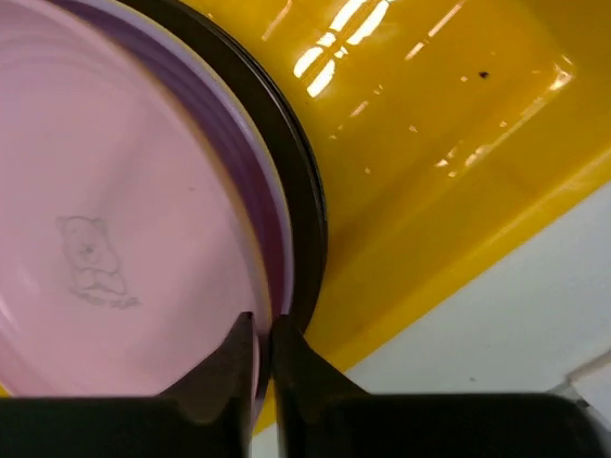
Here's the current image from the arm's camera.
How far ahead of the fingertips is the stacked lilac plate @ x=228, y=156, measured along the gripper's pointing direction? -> 1.6 in
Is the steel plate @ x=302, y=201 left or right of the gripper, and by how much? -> 0.6 in right
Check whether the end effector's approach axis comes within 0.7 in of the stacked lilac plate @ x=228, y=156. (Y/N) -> N
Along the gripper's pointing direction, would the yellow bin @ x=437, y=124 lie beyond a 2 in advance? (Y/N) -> Y
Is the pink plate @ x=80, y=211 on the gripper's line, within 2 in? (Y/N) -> N
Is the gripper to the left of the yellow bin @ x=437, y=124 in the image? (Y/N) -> Y
